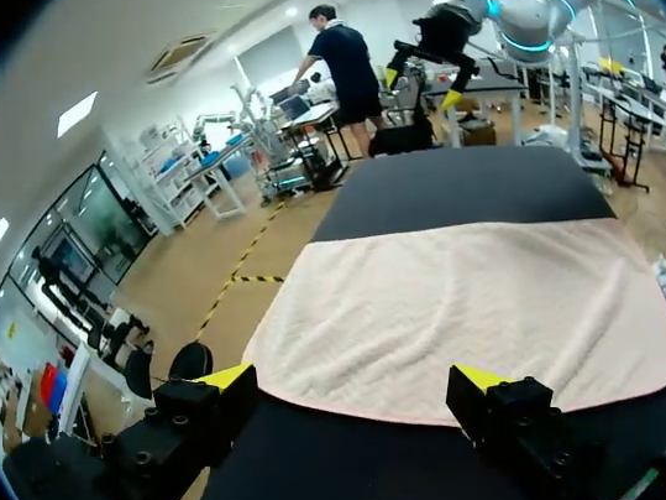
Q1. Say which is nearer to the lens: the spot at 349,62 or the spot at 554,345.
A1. The spot at 554,345

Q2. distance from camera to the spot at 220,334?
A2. 151.4 cm

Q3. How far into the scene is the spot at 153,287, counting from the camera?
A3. 243.6 cm

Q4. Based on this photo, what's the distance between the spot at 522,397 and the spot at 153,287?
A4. 318.8 cm

